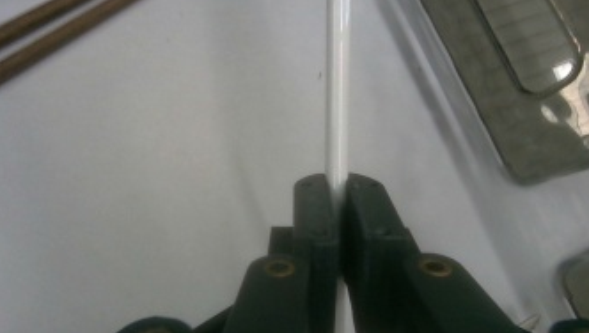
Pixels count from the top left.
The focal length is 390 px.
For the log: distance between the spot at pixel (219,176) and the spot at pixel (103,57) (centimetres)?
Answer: My estimate is 7.4 centimetres.
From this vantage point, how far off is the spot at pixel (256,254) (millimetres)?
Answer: About 159 millimetres from the camera.
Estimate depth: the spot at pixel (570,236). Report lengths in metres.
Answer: The spot at pixel (570,236) sits about 0.179 metres away.
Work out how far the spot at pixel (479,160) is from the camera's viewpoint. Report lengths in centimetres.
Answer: Estimated at 18.4 centimetres.
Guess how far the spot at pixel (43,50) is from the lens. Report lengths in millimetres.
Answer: 168 millimetres from the camera.
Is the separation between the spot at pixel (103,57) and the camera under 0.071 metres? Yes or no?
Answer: No.
